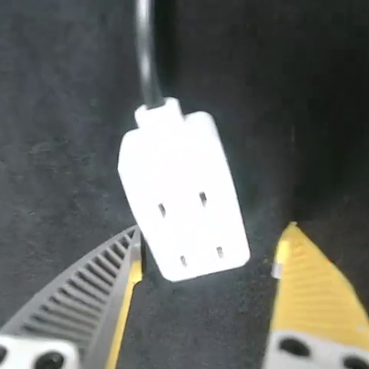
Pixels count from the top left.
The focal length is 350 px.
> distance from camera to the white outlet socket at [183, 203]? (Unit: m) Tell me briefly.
Maybe 0.099 m.
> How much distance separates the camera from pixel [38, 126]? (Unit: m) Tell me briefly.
0.099 m or so.
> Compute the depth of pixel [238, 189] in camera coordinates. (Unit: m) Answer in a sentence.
I'd say 0.119 m.
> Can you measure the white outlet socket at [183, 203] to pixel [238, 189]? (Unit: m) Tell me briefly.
roughly 0.027 m
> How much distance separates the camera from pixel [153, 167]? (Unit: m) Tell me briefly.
Maybe 0.094 m.
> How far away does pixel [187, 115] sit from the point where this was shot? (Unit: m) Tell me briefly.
0.096 m, roughly.
